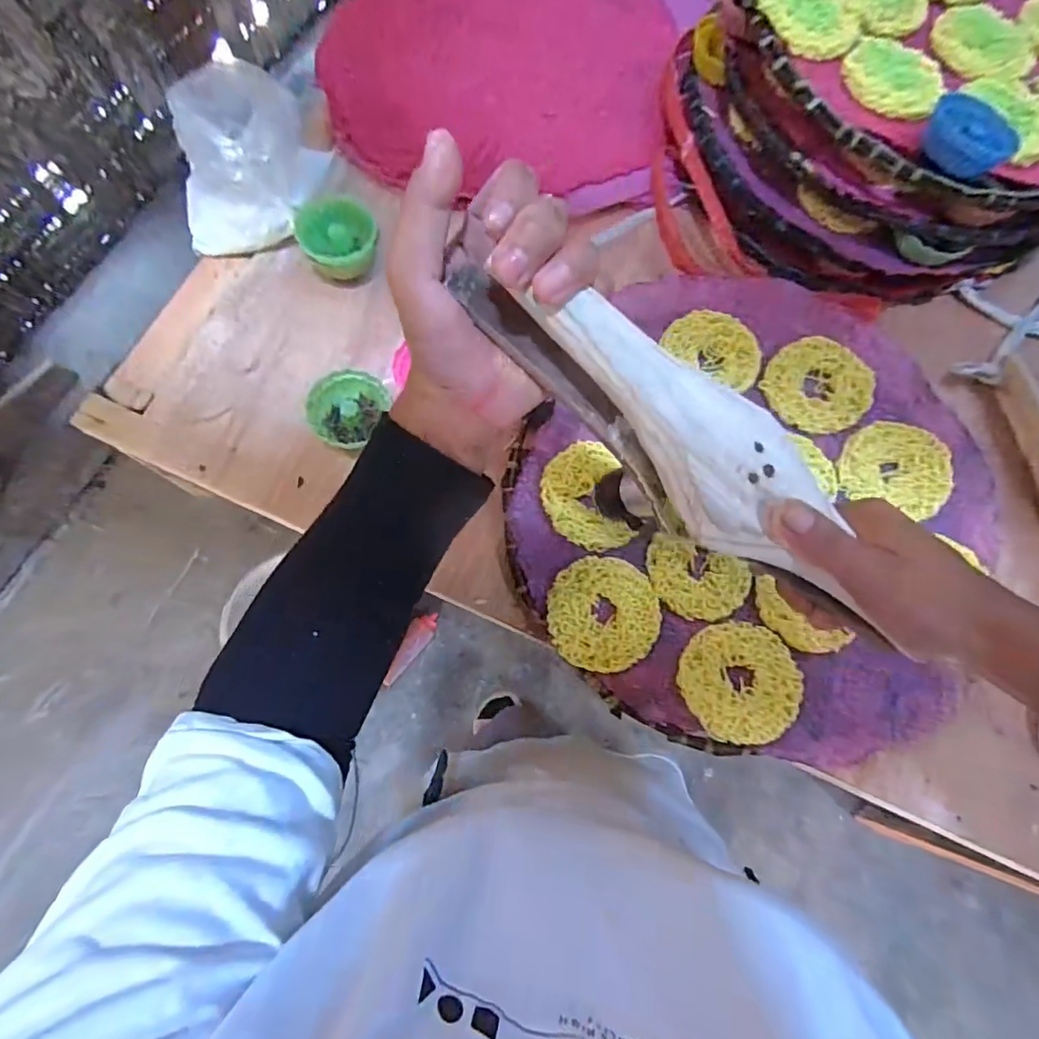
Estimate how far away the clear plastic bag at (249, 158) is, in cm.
43.6
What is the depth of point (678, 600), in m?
0.40
